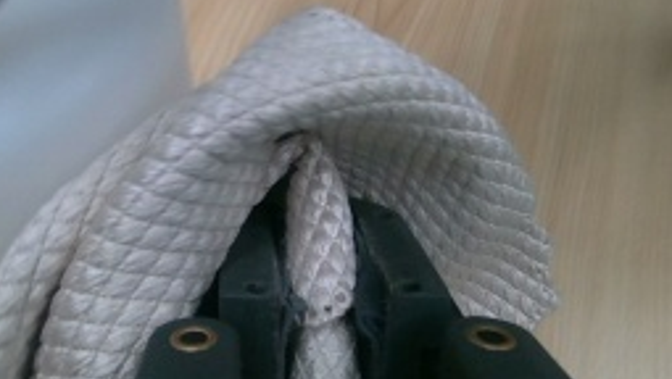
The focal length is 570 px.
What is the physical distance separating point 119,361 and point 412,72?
2.40 inches

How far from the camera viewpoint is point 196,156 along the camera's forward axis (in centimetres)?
7.8

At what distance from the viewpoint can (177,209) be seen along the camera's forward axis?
7.8cm

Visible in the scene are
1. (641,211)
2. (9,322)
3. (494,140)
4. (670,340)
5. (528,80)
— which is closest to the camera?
(9,322)

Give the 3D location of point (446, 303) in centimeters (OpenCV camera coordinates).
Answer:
(1.4, 1.5, 7.7)

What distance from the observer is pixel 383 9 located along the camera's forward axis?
26.2 cm

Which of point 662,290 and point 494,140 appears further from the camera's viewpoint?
point 662,290

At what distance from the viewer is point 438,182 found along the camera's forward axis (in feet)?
0.327

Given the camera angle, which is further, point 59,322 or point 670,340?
point 670,340

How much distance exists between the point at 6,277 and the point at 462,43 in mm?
218

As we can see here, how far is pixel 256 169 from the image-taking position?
87mm

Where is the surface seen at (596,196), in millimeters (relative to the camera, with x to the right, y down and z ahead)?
(91, 3, 219)

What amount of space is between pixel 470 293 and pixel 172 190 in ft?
0.198

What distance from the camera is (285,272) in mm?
88

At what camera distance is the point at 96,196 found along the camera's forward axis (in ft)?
0.260

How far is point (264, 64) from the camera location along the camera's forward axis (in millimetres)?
86
